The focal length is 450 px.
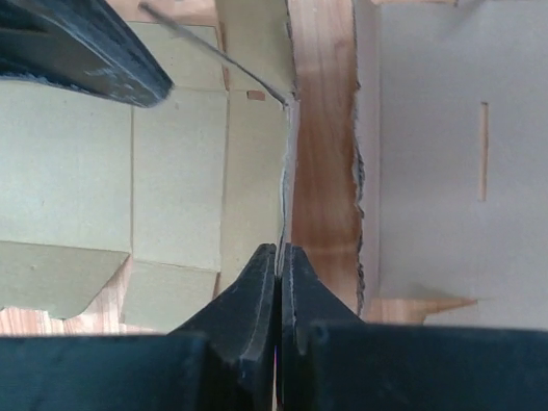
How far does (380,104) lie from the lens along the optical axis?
0.27m

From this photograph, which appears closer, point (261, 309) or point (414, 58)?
point (261, 309)

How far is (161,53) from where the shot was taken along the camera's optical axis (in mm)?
266

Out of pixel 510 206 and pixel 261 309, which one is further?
pixel 510 206

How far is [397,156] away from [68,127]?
202 millimetres

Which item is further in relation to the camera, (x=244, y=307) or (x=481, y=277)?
(x=481, y=277)

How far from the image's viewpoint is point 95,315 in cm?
28.9

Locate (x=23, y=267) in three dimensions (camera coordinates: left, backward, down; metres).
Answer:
(0.161, -0.287, 0.040)

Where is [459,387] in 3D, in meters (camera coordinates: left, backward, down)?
(-0.013, -0.031, 0.013)

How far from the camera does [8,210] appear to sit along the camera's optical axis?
0.28 meters

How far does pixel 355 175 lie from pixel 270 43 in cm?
9.3

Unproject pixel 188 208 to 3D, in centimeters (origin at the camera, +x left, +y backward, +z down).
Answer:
(5.3, -28.0, 0.2)

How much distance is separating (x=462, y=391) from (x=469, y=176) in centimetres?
26.0

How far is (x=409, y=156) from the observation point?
26.8 centimetres

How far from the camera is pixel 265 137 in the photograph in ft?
0.89

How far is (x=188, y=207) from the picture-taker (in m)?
0.28

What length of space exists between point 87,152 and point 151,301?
0.10 metres

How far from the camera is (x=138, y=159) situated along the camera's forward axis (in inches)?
10.84

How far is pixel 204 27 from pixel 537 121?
20.6 centimetres

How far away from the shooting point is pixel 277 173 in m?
0.28

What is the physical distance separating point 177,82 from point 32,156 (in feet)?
0.34
